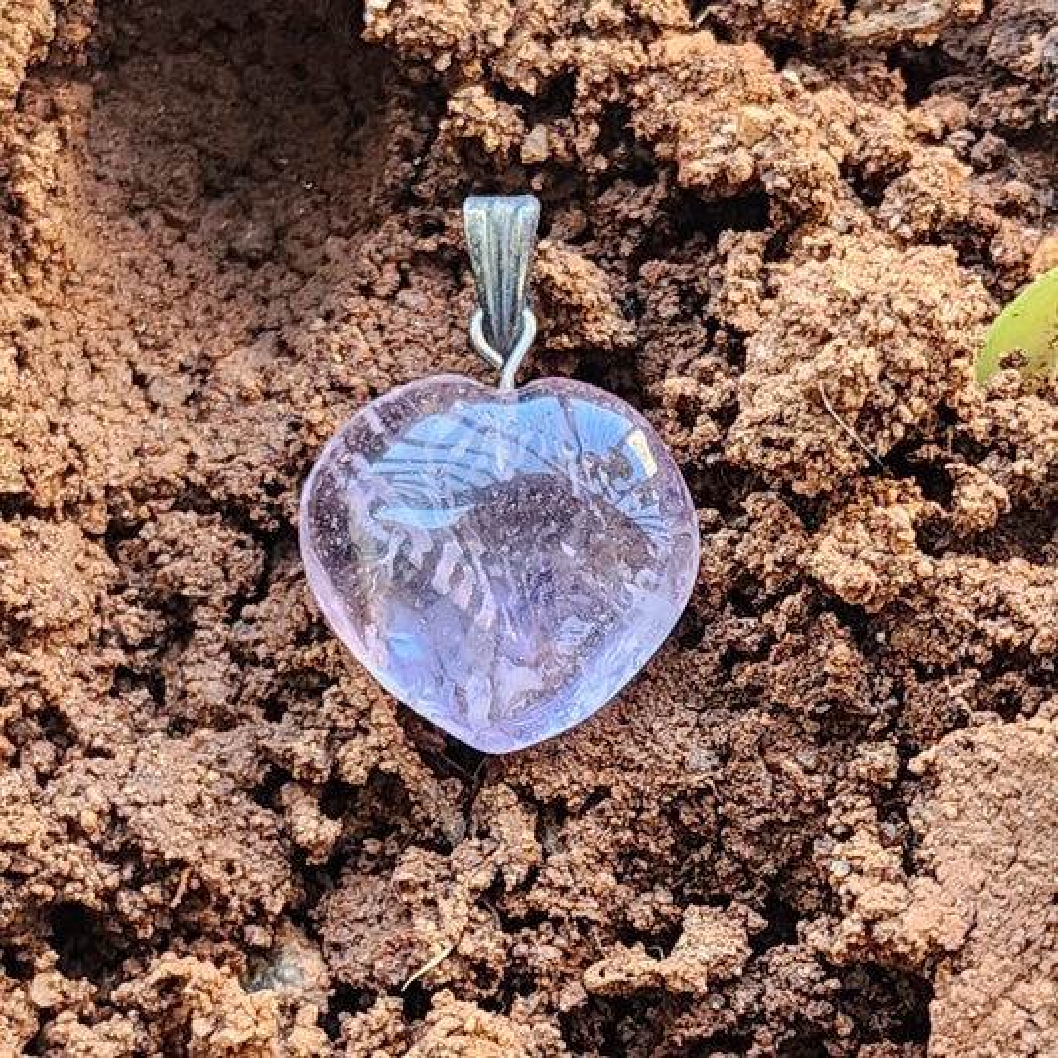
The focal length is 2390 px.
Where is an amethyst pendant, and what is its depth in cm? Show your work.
Location: (499, 548)
Opposite edges: (304, 501), (689, 592)
Span in pixels = √((689 − 304)² + (592 − 501)²) = 396 px
Real span ≈ 2.0 cm
Distance from the camera = focal length × real span / span in pixels = 2390 × 2.0 / 396 = 12.1 cm
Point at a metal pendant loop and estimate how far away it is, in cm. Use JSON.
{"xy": [503, 276], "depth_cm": 12.2}
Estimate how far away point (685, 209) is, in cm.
12.7
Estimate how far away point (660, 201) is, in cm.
12.6
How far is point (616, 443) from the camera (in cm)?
12.0
